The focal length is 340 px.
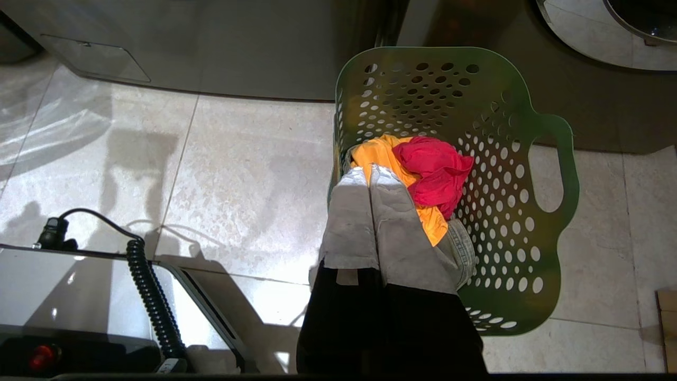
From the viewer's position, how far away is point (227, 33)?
569 mm

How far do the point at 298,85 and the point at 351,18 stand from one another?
0.673 ft

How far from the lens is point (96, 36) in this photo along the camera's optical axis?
60.3 cm

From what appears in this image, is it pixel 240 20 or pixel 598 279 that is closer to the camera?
pixel 240 20

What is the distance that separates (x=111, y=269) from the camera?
422mm

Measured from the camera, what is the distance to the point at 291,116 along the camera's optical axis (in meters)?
0.762

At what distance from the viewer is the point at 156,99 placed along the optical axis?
0.754m

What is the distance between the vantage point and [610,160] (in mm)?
778

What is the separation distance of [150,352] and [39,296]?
148mm

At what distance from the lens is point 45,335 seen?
41.2 centimetres

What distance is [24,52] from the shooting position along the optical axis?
0.727 metres

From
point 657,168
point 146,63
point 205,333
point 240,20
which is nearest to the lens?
point 205,333

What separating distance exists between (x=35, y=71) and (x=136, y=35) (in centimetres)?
36.3

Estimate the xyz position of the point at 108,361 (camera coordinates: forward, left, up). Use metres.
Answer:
(0.423, 0.289, -0.214)

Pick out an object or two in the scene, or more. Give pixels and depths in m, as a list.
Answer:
- laundry (437, 171): 0.558 m

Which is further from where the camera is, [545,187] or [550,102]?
[545,187]

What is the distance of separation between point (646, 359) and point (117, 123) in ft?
3.883

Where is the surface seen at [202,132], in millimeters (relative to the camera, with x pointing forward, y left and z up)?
(740, 297, 127)
